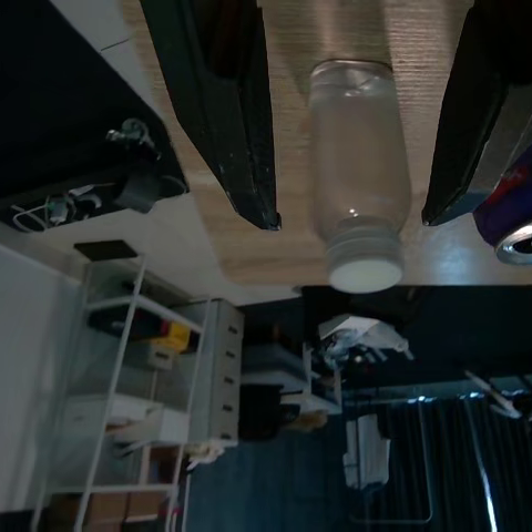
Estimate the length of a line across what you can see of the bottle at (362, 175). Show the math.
Actual size ~ 4.1 cm
Endpoints: (312, 177), (409, 175)
Size in pixels = sqrt((409 - 312)**2 + (177 - 175)**2) = 97 px
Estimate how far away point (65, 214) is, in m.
1.307
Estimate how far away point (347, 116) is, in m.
0.182
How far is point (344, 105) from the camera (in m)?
0.188
